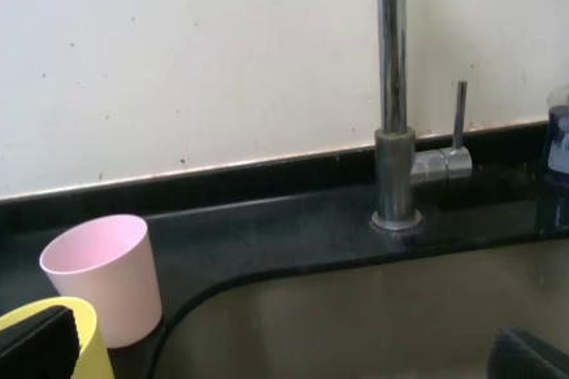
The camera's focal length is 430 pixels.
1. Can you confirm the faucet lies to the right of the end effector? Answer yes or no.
yes
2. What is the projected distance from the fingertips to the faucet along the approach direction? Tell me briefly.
11.7 inches forward.
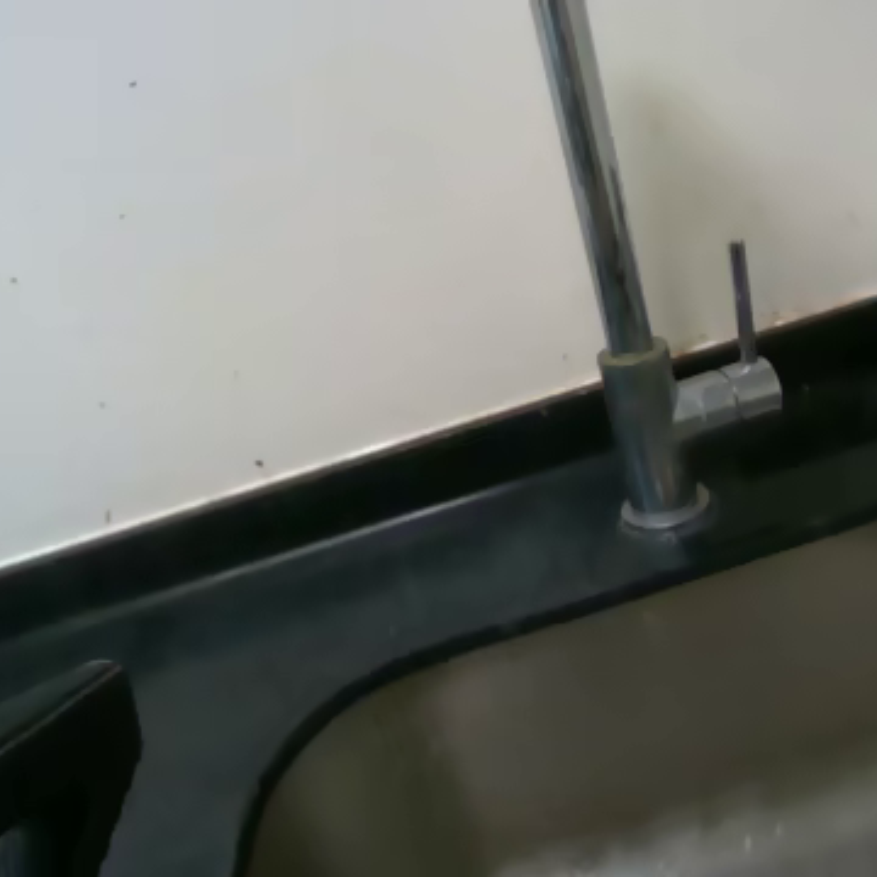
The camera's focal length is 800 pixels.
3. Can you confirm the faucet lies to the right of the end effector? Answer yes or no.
yes
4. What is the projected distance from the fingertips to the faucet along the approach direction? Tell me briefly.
11.9 inches forward.
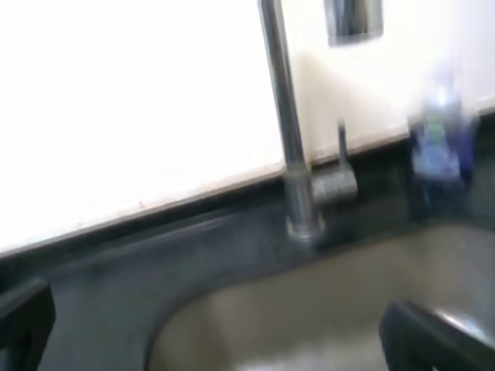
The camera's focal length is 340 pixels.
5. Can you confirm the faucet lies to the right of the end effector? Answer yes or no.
yes
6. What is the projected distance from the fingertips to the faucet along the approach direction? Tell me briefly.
12.1 inches forward.
